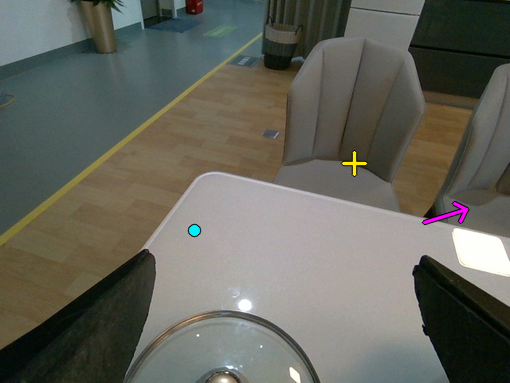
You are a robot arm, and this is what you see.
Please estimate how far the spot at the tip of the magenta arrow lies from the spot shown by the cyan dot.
Straight line: 1037 mm.
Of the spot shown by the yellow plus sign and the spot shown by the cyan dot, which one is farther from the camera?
It would be the spot shown by the yellow plus sign.
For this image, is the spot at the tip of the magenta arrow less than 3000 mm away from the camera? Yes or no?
Yes.
